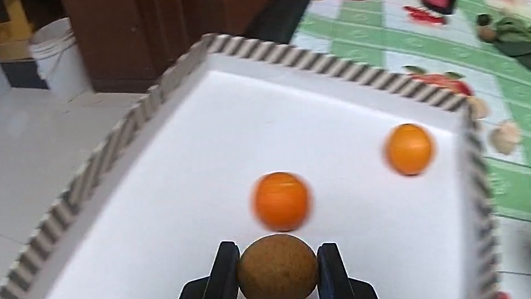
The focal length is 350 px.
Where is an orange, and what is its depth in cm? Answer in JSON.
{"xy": [281, 201], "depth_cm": 17.9}
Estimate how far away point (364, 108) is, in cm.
26.9
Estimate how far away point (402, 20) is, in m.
0.406
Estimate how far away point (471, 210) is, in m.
0.194
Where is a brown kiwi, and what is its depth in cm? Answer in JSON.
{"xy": [279, 267], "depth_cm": 10.4}
